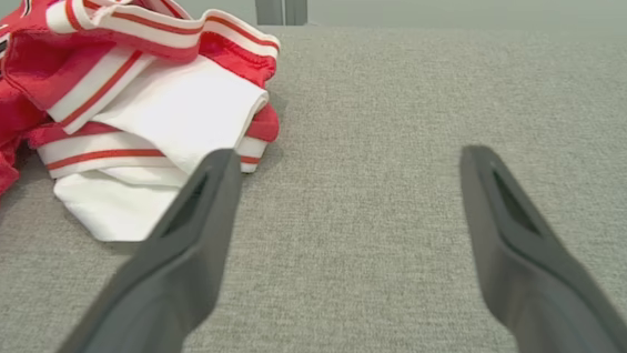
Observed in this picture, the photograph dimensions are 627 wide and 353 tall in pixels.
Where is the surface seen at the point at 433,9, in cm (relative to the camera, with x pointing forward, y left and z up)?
(74.2, -16.8, 23.3)

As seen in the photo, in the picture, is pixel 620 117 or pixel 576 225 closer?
pixel 576 225

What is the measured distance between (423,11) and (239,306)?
0.62 metres

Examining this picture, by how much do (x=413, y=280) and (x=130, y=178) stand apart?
137 millimetres

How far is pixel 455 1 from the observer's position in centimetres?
73.2

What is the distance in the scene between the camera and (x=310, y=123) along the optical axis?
1.069ft

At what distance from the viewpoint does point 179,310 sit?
0.263ft

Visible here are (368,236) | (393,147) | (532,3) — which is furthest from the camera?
(532,3)

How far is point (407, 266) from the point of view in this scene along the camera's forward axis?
0.24 m

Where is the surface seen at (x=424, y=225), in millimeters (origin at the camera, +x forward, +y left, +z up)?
(262, -53, -23)

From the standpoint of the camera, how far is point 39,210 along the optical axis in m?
0.27

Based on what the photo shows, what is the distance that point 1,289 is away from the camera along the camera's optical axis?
23.4cm

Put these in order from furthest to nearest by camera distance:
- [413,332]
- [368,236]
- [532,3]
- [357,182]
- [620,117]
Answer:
[532,3]
[620,117]
[357,182]
[368,236]
[413,332]

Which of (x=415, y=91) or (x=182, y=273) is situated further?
(x=415, y=91)

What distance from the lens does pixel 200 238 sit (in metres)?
0.09

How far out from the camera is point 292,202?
27.2 centimetres

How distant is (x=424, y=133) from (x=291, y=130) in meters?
0.08

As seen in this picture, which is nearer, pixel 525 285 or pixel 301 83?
pixel 525 285

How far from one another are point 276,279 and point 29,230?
11.9 centimetres

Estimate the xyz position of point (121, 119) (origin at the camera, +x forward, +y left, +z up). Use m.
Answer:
(0.254, 0.089, 0.027)

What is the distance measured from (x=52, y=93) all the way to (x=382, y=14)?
23.07 inches

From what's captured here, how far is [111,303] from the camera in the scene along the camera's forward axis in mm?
76

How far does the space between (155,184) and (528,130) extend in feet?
0.71
